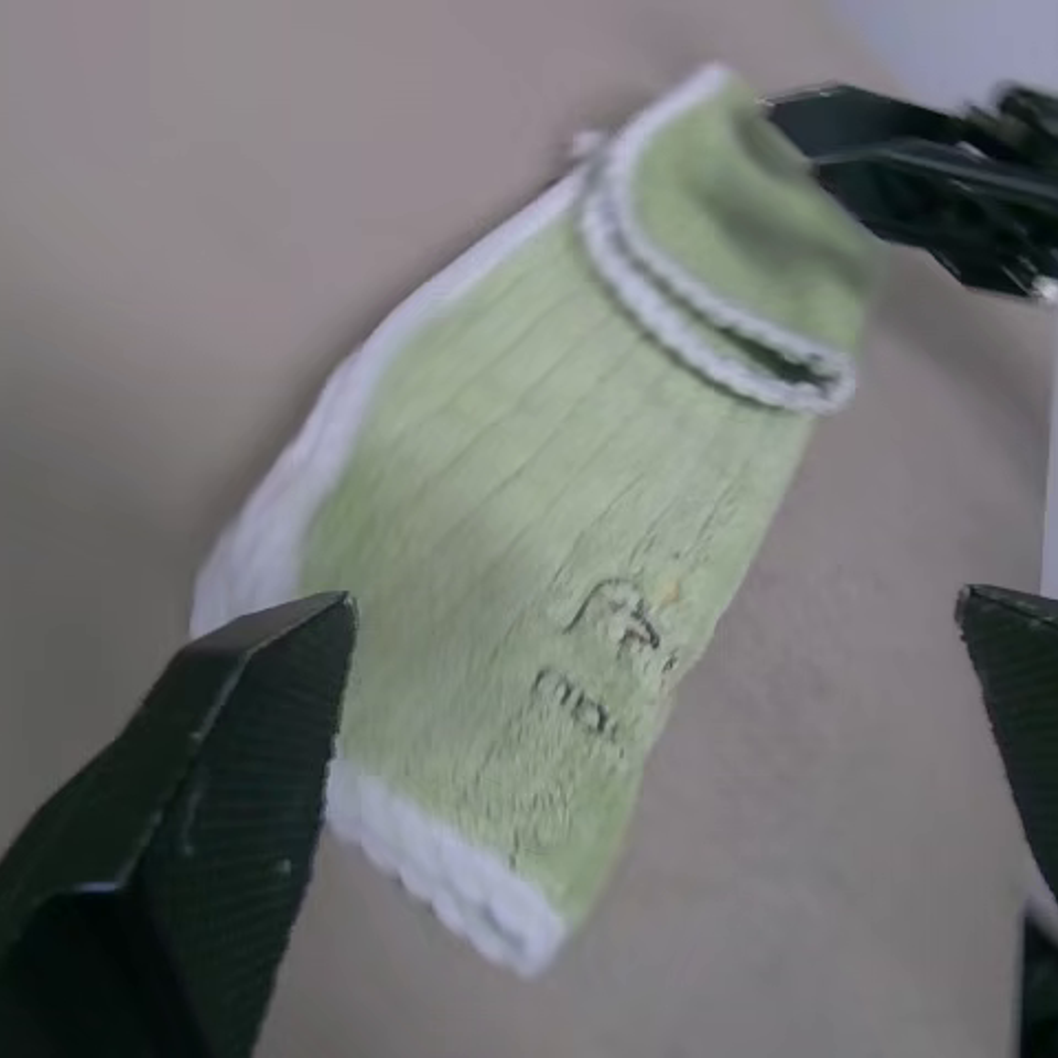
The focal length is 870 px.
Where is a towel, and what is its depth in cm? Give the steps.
Location: (541, 472)
Opposite edges: (363, 345), (730, 598)
Size in the image = √((730 − 363)² + (598 − 345)²) = 446 px
Actual size ≈ 12.3 cm
Distance from the camera = focal length × actual size / size in the image = 870 × 12.3 / 446 = 24.0 cm
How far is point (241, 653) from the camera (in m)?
0.075
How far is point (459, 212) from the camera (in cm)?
26.5
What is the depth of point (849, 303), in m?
0.352
